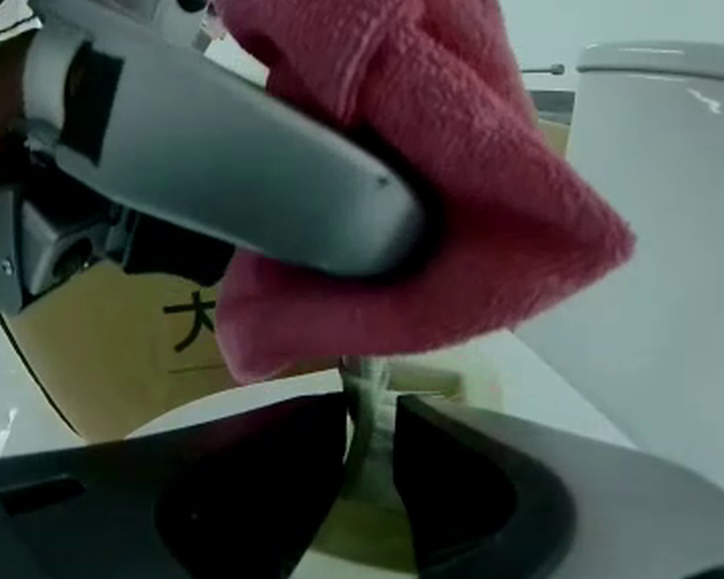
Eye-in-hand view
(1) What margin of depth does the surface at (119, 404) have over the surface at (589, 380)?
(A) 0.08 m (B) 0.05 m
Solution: (A)
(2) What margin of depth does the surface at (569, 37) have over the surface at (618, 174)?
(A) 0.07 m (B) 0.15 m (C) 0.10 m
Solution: (B)
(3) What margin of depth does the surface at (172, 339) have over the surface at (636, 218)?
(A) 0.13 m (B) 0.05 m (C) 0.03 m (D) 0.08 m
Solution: (A)
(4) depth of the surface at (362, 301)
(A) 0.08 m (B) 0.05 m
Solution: (A)
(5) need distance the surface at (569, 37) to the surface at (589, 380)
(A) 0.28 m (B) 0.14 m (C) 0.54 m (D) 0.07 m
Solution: (C)
